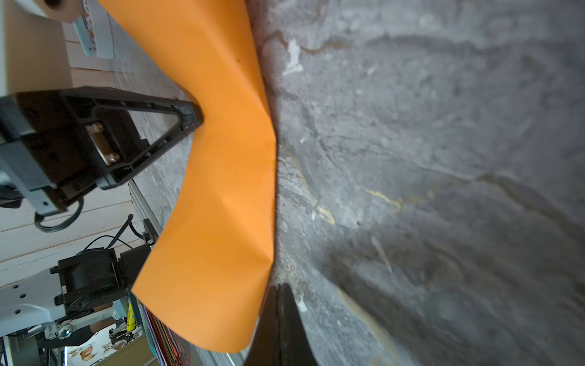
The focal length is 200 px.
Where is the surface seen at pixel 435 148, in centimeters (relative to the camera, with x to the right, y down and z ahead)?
(4.5, -0.9, 6.0)

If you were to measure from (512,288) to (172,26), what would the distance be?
0.552 feet

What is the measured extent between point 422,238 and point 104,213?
78.4cm

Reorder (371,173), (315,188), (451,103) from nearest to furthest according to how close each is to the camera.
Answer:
(451,103), (371,173), (315,188)

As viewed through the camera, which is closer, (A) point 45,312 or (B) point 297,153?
(B) point 297,153

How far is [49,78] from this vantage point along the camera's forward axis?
4.68 inches

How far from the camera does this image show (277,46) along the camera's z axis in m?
0.094

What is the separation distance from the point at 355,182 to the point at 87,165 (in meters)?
0.173

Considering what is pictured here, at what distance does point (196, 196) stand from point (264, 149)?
0.079 meters

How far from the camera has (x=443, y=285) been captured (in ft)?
0.218

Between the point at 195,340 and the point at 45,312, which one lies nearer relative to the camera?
the point at 195,340

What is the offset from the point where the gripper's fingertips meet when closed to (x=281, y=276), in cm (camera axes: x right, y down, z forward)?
(-0.1, 0.7, 3.7)

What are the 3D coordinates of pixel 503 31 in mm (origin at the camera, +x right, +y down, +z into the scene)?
(51, -32, 47)

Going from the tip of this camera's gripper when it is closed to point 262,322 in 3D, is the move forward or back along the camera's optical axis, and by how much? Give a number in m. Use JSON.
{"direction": "back", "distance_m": 0.024}

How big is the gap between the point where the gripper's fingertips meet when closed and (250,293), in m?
0.045

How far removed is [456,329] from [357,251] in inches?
1.43

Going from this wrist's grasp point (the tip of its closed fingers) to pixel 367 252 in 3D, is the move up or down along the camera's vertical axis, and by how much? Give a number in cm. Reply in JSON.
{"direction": "up", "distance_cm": 2.3}

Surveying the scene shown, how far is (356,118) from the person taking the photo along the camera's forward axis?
0.247 ft

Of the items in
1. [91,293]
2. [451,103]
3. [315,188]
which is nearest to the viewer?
[451,103]

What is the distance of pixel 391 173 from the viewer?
0.071m

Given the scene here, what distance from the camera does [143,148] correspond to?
0.158 metres

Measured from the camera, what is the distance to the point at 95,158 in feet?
0.453

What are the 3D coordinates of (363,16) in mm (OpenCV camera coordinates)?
(27, -50, 66)

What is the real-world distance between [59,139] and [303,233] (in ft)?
0.522

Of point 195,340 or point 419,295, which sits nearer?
point 419,295

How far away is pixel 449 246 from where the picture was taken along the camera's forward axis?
6.3 centimetres

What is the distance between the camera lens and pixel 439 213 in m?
0.063
